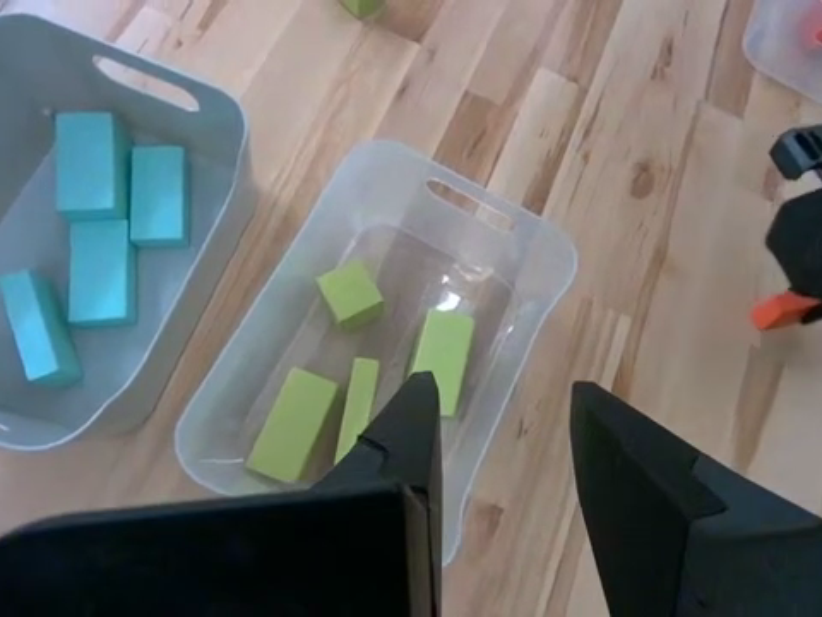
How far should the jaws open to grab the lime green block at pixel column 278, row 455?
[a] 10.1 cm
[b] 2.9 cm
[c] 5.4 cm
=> b
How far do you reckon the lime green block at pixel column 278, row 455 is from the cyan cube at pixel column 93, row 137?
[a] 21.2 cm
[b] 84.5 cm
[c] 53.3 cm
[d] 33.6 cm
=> a
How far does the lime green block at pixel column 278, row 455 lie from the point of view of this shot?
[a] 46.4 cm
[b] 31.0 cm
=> b
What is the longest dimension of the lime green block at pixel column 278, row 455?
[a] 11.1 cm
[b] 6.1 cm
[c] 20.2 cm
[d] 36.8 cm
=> b
